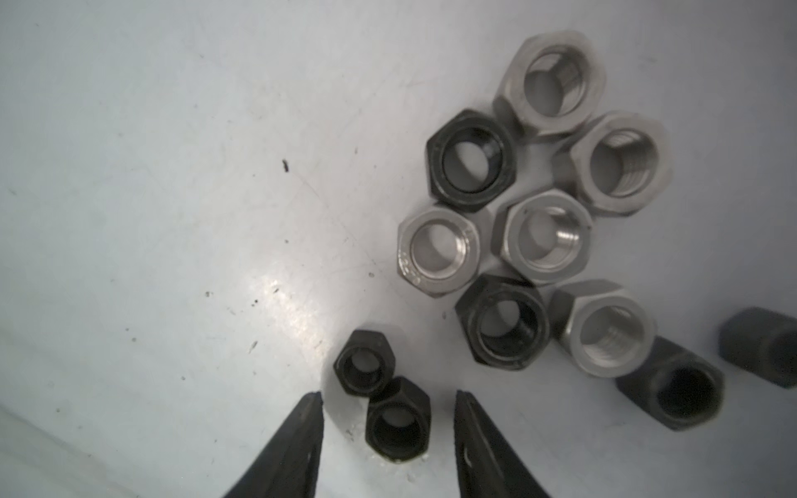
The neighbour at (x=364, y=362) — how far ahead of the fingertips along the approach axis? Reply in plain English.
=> 0.6 cm forward.
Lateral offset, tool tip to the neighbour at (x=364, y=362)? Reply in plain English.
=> Maybe 1.0 cm to the left.
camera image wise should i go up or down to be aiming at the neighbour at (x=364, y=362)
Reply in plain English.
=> Go up.
